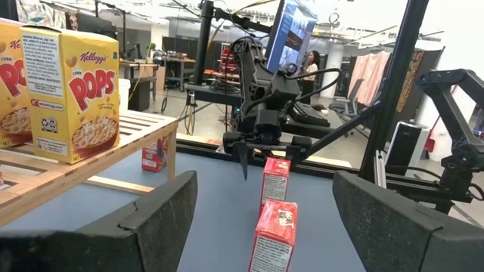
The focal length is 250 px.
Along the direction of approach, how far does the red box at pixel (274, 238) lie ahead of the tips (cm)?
Looks like 10.5 centimetres.
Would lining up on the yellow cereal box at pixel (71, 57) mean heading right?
no
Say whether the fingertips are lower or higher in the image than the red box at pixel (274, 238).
In the image, the fingertips appear higher than the red box at pixel (274, 238).
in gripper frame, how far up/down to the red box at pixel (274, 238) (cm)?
You'd move 12.8 centimetres down.
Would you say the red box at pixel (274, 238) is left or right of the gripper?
Pretty sure it's right.
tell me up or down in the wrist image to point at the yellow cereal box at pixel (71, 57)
Shift up.
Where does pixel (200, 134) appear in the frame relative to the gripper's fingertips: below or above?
Pixel (200, 134) appears above the gripper's fingertips in the frame.
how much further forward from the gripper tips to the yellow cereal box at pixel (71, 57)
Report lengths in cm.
13.0 centimetres along the approach axis.
